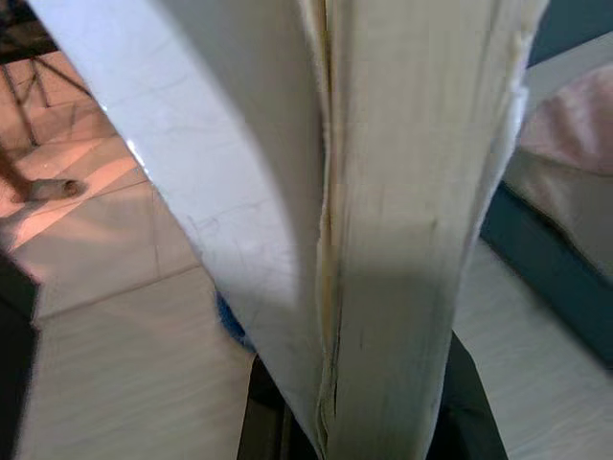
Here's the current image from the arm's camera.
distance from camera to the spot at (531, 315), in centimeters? around 92.5 cm
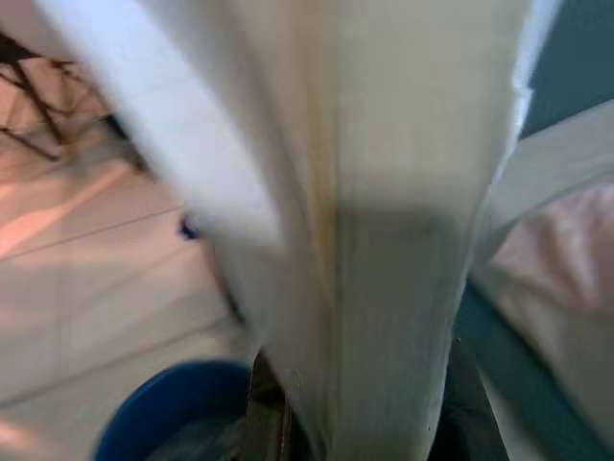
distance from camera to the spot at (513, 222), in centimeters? around 61.0 cm
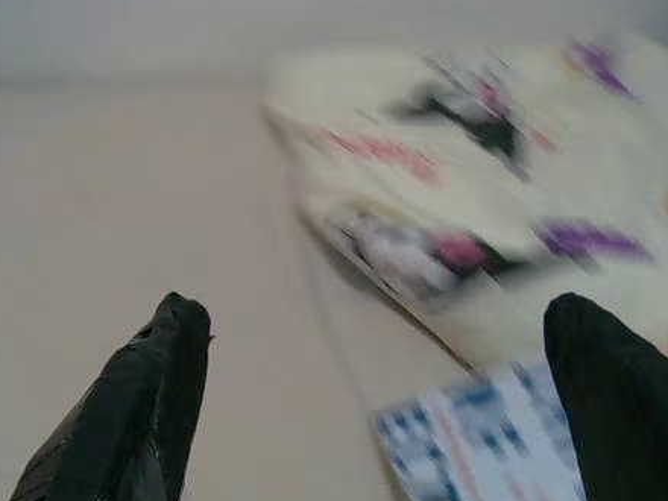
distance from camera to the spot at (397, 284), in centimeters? around 55.7 cm
